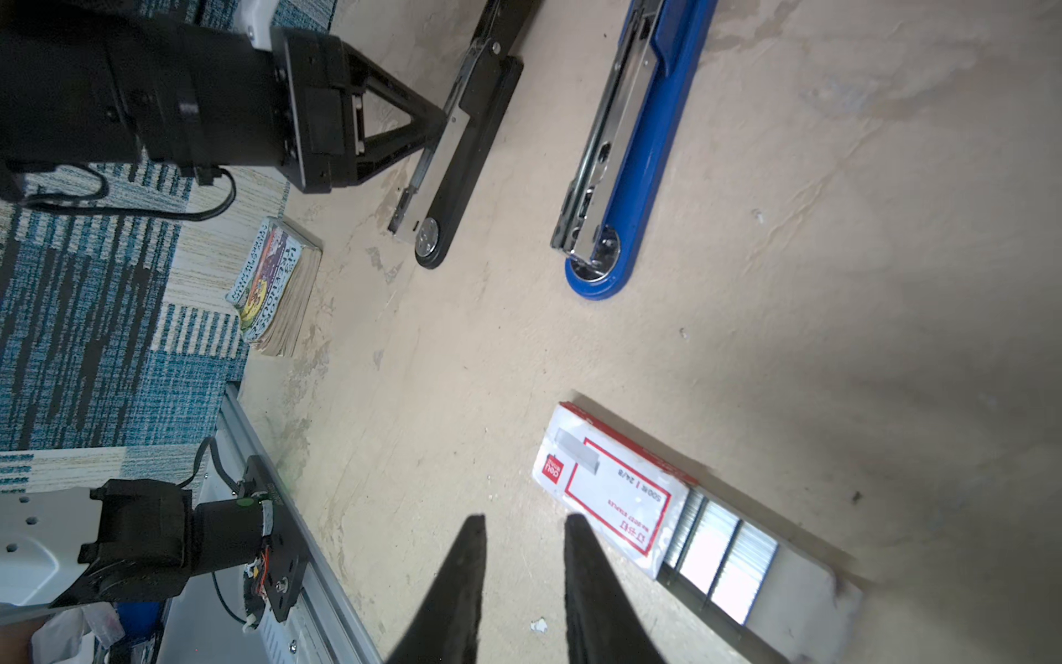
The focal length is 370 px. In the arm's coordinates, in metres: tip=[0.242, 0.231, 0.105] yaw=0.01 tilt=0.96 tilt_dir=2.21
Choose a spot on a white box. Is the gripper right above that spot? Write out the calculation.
White box: pixel (610, 480)
Spot straight below the gripper: (645, 499)
Gap right in the picture ≈ -0.015 m
Gap up in the picture ≈ 0.006 m
Picture right, in the arm's axes = (cos(yaw), sin(yaw)) = (cos(0.01), sin(0.01)) = (1.000, 0.010)
Picture up, in the arm's axes = (-sin(yaw), cos(yaw)) = (-0.010, 1.000)
Move = gap right · picture right + gap up · picture up = -0.015 · (1.000, 0.010) + 0.006 · (-0.010, 1.000) = (-0.015, 0.006) m
New position = tip + move = (0.242, 0.231) + (-0.015, 0.006) = (0.227, 0.237) m
Distance to move = √((-0.015)² + 0.006²) = 0.016 m
Lined up (within 0.02 m)? 0.016 < 0.02, so yes
